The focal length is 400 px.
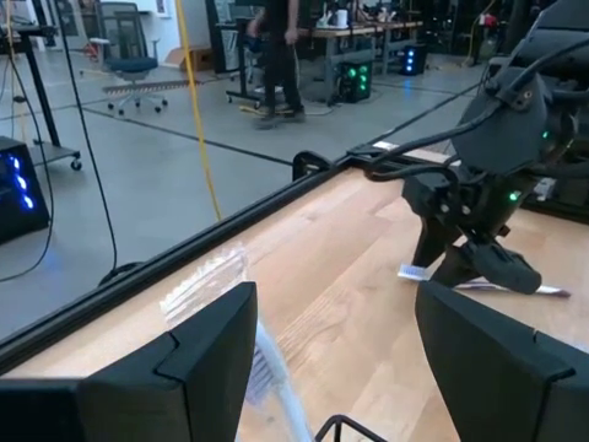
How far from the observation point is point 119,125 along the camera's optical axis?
4.19 m

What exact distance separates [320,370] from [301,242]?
208 millimetres

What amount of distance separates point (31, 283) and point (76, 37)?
4.74 metres

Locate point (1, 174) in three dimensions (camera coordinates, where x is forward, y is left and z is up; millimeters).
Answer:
(2108, 1556, 245)

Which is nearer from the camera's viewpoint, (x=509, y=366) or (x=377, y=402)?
(x=509, y=366)

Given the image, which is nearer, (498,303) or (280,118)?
(498,303)

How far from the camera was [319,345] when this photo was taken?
1.197 feet

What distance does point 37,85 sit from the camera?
295.4 cm

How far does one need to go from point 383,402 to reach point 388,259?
20.5cm

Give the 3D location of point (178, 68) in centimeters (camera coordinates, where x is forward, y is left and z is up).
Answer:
(597.8, 173.9, 229.3)

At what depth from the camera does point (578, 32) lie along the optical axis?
0.32m

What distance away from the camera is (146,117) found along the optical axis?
177.16 inches

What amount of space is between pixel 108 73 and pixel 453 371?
20.229ft

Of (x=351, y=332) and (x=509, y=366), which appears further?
(x=351, y=332)

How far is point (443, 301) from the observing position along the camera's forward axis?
0.09 metres

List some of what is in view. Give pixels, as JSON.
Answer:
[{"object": "clear-wrapped toothbrush", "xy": [266, 368]}]

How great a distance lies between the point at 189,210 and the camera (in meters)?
2.50

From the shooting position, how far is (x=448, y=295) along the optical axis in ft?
0.30
